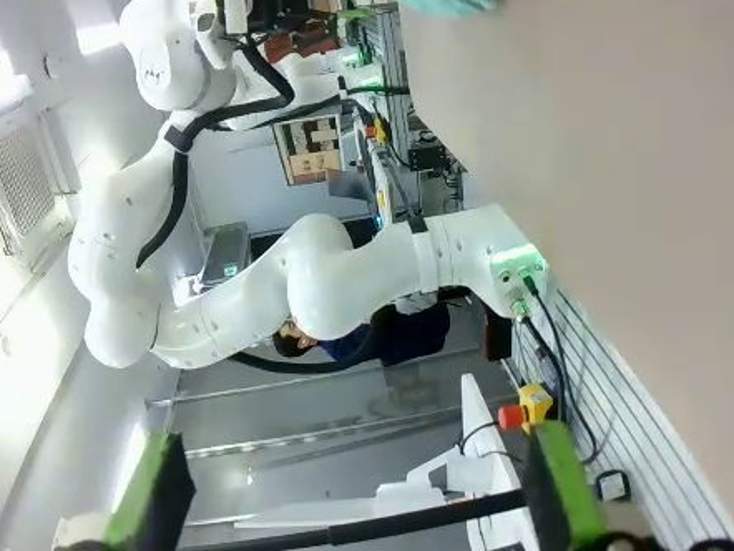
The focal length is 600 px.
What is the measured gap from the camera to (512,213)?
57.8 centimetres

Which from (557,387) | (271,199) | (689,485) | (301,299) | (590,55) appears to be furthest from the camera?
(271,199)

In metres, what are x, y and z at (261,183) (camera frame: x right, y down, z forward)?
(-0.933, -0.818, 5.240)

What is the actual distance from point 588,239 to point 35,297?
10.060 ft

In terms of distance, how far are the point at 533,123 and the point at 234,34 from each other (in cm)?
44.0

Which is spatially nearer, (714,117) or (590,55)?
(714,117)

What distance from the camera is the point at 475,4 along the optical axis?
1.614 feet

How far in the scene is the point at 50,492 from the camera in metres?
2.647

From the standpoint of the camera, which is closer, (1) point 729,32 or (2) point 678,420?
(1) point 729,32

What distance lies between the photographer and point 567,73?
1.266 ft

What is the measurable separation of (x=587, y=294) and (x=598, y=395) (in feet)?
1.320

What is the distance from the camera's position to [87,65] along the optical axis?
3.897m

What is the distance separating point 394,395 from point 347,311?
3.720 meters

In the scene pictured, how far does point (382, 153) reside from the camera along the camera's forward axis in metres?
2.518

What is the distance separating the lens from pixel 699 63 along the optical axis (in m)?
0.236

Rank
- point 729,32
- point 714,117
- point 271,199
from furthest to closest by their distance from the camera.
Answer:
point 271,199 > point 714,117 > point 729,32

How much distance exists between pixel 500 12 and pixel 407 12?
431 millimetres

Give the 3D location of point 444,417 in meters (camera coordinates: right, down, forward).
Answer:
(0.568, 1.037, 4.297)

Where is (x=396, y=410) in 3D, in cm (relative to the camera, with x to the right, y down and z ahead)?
(21.8, 99.8, 436.2)

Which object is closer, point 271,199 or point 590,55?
point 590,55

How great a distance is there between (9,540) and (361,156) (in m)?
2.580

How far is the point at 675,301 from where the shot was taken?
11.94 inches

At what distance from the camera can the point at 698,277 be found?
0.276 metres
